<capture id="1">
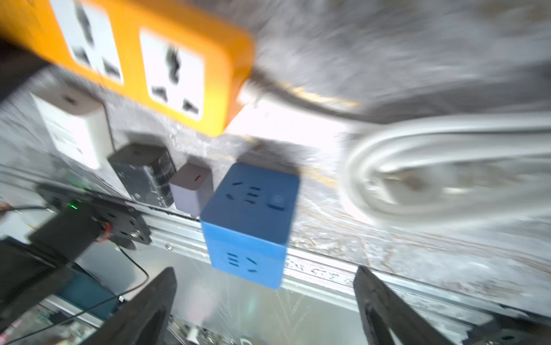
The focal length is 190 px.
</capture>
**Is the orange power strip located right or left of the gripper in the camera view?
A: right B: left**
B

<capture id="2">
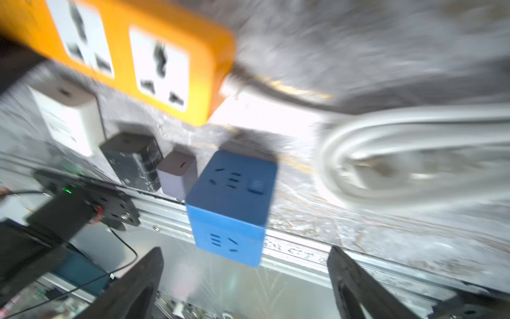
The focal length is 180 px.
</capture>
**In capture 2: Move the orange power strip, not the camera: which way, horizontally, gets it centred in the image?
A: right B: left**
A

